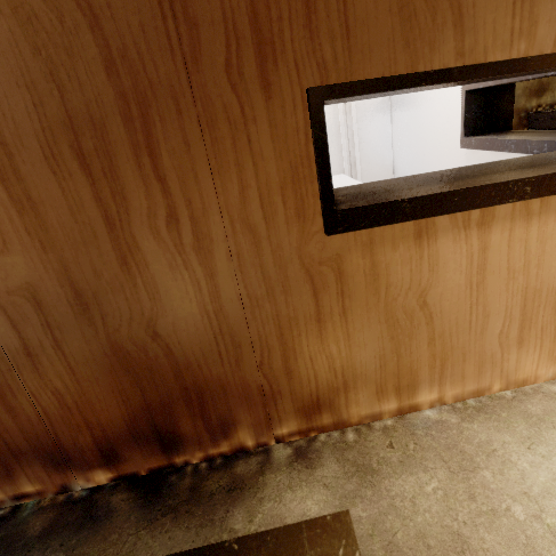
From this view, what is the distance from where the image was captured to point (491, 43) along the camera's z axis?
1.31 metres

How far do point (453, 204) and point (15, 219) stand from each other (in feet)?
5.60

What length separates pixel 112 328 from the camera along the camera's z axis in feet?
5.35

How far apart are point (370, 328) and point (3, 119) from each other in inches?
63.9

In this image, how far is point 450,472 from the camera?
1597mm

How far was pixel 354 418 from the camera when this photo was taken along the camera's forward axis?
194 cm

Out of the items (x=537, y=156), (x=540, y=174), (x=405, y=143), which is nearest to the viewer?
(x=540, y=174)

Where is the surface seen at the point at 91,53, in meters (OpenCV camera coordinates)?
(-0.60, -0.74, 1.26)

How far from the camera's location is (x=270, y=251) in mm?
1555

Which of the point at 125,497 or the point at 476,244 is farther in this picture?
the point at 125,497

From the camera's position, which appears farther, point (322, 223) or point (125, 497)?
point (125, 497)

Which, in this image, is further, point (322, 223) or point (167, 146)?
point (322, 223)

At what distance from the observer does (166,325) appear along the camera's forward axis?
5.40ft

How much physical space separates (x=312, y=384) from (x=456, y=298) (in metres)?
0.83

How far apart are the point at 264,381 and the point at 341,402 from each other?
43cm

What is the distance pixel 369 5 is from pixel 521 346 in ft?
5.76

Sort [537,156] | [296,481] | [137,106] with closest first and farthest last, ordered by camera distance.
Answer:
[137,106] < [296,481] < [537,156]

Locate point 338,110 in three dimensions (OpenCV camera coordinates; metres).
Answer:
(0.85, -2.32, 5.00)

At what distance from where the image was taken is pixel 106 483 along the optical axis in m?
1.95

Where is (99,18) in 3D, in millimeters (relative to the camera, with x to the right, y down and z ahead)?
(-561, -827, 1227)

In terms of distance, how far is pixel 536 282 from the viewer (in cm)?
171

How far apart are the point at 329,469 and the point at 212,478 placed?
58cm

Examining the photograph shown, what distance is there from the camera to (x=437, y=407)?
1955mm
